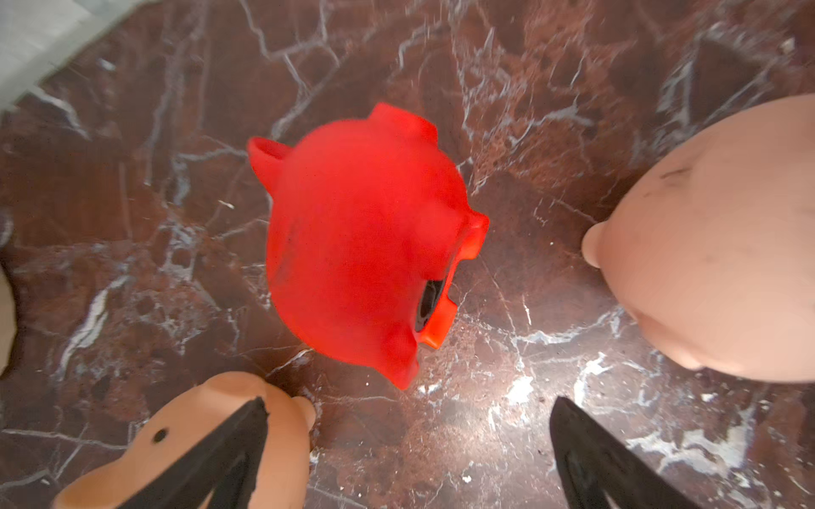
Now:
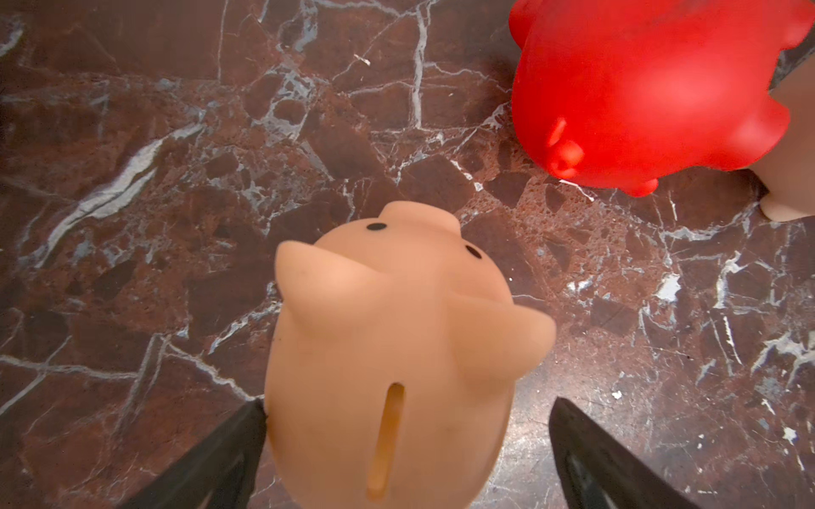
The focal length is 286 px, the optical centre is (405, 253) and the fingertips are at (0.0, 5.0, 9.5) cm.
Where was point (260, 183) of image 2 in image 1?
[172, 316]
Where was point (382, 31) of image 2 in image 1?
[238, 174]
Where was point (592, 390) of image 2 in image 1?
[443, 474]
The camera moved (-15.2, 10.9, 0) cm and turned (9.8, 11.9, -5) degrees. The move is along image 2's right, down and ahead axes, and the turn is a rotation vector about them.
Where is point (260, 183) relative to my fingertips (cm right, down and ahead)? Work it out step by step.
In image 1: (172, 316)
Lens distortion: small
Corrected for the turn = (172, 316) rotated by (-9.8, -11.9, 5) degrees = (23, 362)
Disparity in x = 23 - 260 = -237 px
Pixels from centre = 23 - 405 = -382 px
Depth = (focal length · move right - pixels from centre · move ahead) / disparity = (286 · (-15.2) - (-382) · 0) / (-237) = (-4347.2 - 0) / (-237) = -4347.2 / (-237) = 18.3 cm
Right of the camera ≈ -9.2 cm
Down from the camera ≈ -4.2 cm
Offset = (right, down, depth) - fingertips = (-9.2, -4.2, 18.3) - (0.0, 5.0, 9.5) = (-9.2, -9.2, 8.8) cm
Between the fingers? no
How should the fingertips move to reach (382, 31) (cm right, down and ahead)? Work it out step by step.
In image 1: (238, 174)
Lens distortion: small
Corrected for the turn = (238, 174) rotated by (-9.8, -11.9, 5) degrees = (162, 198)
Disparity in x = 162 - 382 = -220 px
Pixels from centre = 162 - 405 = -243 px
Depth = (focal length · move right - pixels from centre · move ahead) / disparity = (286 · (-15.2) - (-243) · 0) / (-220) = (-4347.2 - 0) / (-220) = -4347.2 / (-220) = 19.8 cm
Right of the camera ≈ -1.6 cm
Down from the camera ≈ -14.4 cm
Offset = (right, down, depth) - fingertips = (-1.6, -14.4, 19.8) - (0.0, 5.0, 9.5) = (-1.6, -19.4, 10.3) cm
Between the fingers? no
